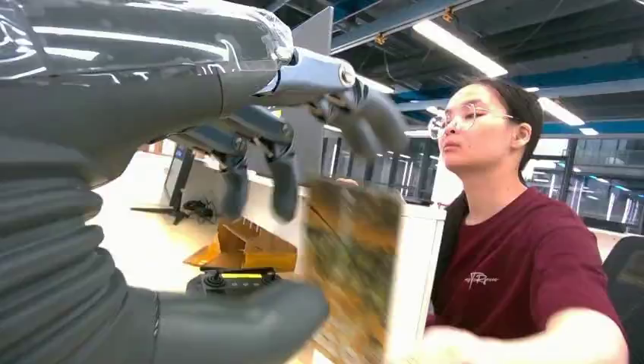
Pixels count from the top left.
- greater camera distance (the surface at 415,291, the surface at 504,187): the surface at 504,187
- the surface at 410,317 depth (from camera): 46 centimeters
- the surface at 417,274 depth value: 46 centimeters
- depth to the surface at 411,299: 46 centimeters
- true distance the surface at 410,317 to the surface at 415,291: 4 centimeters
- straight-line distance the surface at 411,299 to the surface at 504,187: 30 centimeters
